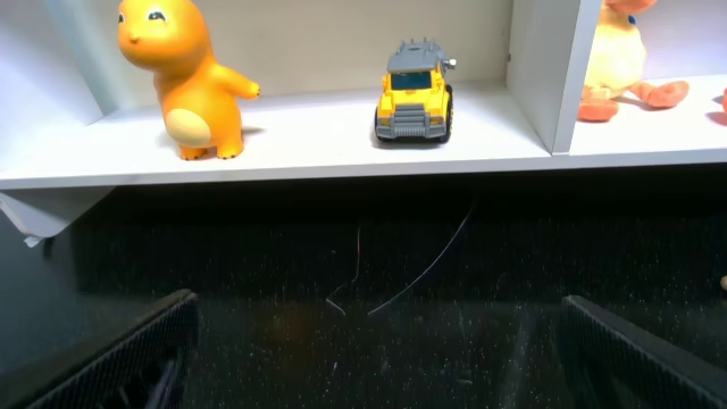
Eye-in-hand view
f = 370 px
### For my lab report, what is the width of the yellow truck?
Around 5.7 centimeters, I'd say.

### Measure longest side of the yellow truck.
It's about 8.2 centimeters long.

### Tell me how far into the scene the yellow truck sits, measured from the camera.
The yellow truck sits about 28.9 centimeters away.

